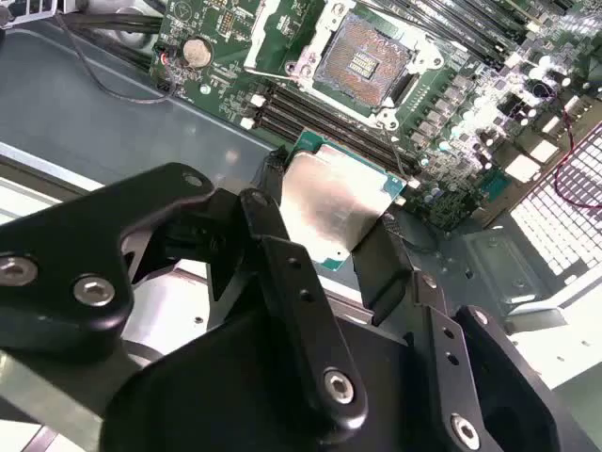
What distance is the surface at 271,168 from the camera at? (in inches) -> 5.5 inches.
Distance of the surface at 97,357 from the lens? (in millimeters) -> 62 millimeters.
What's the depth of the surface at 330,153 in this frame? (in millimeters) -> 140 millimeters.
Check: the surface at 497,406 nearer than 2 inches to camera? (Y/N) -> N.
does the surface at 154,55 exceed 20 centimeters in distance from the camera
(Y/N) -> Y.
